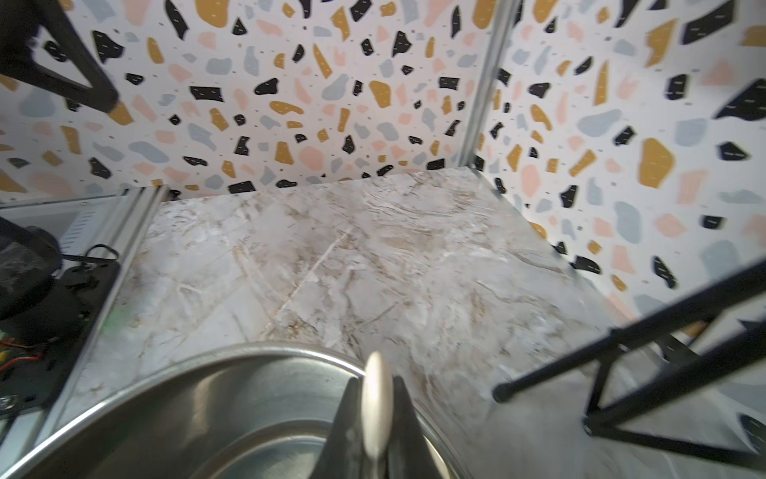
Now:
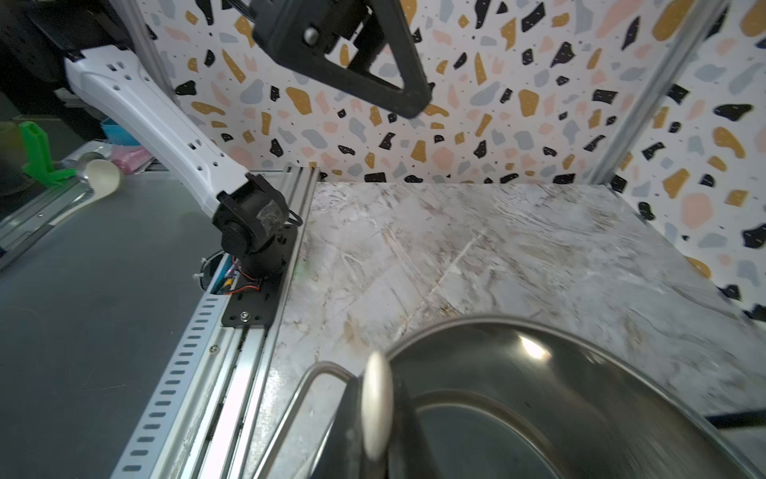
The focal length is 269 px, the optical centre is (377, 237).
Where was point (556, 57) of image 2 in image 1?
[395, 47]
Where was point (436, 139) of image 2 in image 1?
[297, 139]
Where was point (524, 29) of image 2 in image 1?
[355, 18]
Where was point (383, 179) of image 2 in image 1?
[251, 187]
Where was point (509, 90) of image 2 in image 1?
[358, 82]
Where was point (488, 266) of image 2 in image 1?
[348, 267]
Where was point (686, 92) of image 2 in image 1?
[509, 75]
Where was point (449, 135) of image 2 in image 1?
[311, 133]
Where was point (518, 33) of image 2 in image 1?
[350, 23]
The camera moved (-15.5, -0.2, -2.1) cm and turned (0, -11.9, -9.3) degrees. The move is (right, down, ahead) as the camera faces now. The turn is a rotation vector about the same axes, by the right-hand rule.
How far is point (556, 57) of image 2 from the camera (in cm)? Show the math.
Same point in image 1: (395, 47)
Lens distortion: small, but non-square pixels can throw off triangulation
Estimated depth: about 53.5 cm
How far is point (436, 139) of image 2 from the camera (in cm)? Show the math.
Same point in image 1: (297, 139)
Lens distortion: small
Corrected for the turn = (297, 139) rotated by (0, 11.9, 9.3) degrees = (371, 135)
Parallax in x = 371 - 436 = -65 px
Pixels from centre = 371 - 377 = -6 px
Depth = (focal length * move right - pixels from centre * move ahead) / parallax = (269 * (-15.5) - (-6) * (-2.1)) / (-65) = (-4169.5 - 12.6) / (-65) = -4182.1 / (-65) = 64.3 cm
